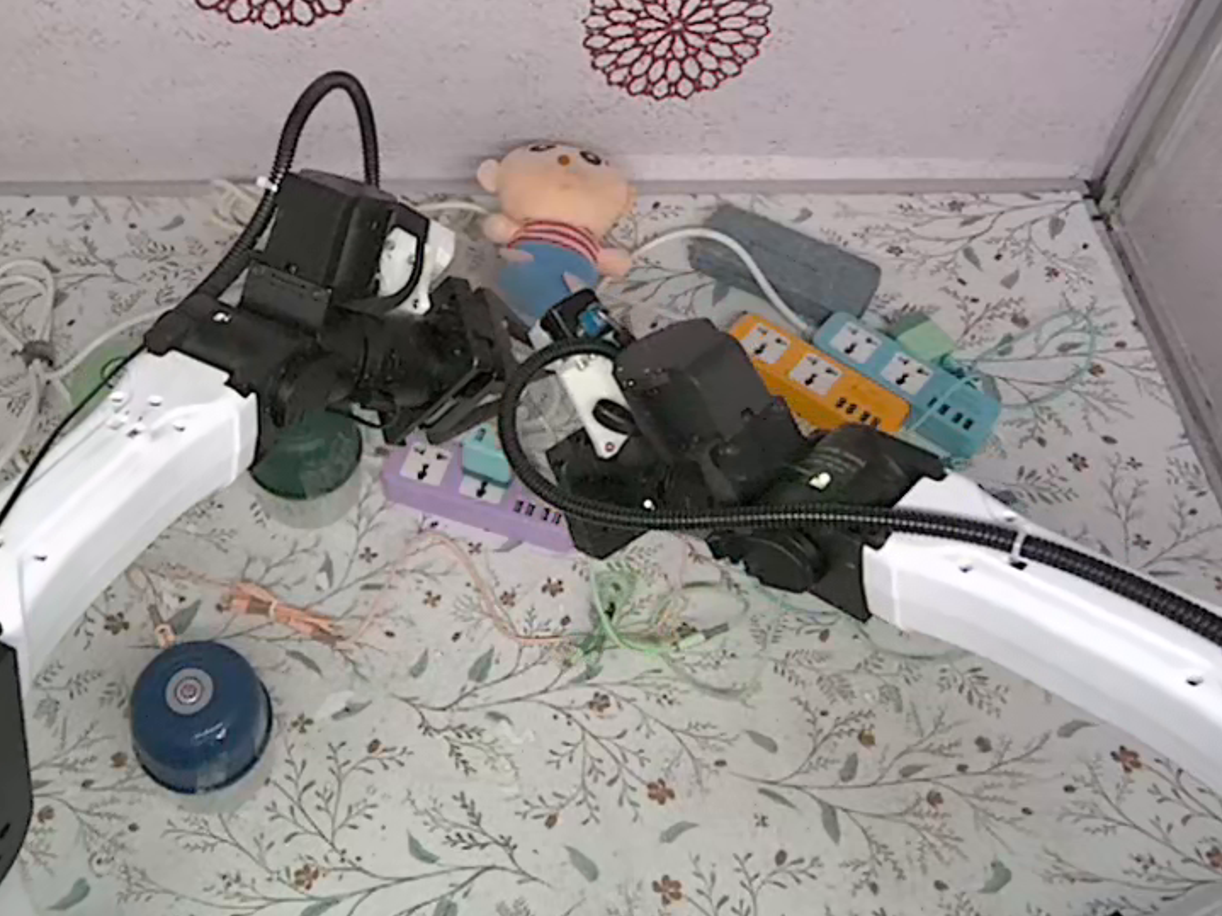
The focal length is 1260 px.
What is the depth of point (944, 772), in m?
0.884
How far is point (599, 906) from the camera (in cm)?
82.6
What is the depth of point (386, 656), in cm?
93.9
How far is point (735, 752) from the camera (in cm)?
89.2
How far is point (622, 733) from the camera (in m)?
0.900
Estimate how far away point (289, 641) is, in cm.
94.0
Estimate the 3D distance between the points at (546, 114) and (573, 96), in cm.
3.2
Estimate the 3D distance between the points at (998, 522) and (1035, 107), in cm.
79.6
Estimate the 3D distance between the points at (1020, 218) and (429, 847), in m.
0.811
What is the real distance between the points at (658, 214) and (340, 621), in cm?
50.9
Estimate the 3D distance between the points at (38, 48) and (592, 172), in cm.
51.5
